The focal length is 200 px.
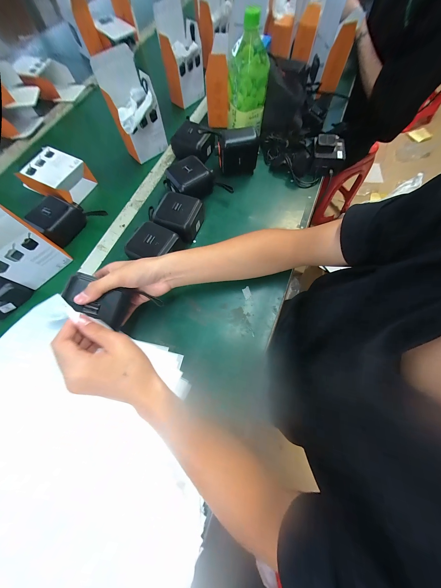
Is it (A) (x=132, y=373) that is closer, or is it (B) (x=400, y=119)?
(A) (x=132, y=373)

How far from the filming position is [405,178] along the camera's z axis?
4.960ft

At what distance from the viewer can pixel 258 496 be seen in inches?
9.30

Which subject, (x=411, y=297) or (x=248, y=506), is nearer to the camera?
(x=411, y=297)

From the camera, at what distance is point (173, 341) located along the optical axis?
37.6 centimetres

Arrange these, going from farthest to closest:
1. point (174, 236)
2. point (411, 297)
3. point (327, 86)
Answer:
point (327, 86)
point (174, 236)
point (411, 297)

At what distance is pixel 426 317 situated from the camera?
0.17 metres

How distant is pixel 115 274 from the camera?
0.954ft

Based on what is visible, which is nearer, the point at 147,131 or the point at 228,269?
the point at 228,269

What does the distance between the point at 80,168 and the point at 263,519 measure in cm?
73.8

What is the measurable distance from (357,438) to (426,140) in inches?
96.17

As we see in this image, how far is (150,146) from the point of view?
538mm

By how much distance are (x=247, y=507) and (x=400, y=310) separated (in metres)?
0.28

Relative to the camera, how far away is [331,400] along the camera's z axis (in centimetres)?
23.9

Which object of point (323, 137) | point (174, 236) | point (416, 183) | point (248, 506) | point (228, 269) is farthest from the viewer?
point (416, 183)

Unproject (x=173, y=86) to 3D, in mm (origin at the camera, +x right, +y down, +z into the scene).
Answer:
(-149, -657, 623)

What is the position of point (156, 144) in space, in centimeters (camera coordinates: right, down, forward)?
(-17.7, -41.5, 54.6)

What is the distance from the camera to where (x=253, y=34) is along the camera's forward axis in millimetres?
393

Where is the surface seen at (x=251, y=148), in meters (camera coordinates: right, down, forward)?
(0.071, -0.338, 0.456)

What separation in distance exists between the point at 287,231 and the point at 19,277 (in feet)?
1.73

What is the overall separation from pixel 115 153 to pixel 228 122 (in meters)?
0.34

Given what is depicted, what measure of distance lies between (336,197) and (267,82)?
4.171ft

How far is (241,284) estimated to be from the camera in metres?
0.41
